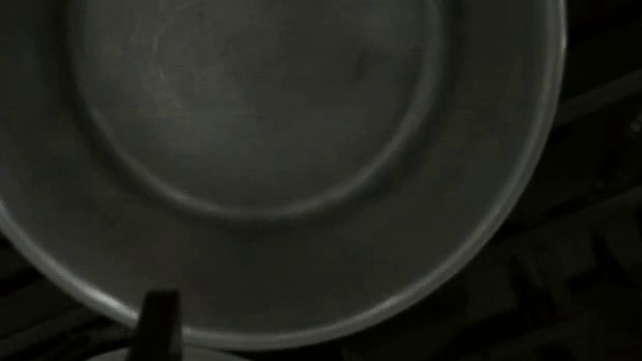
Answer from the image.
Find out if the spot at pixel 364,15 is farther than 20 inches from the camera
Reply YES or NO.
NO
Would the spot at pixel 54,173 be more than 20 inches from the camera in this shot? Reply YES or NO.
NO
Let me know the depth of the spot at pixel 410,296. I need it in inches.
10.0
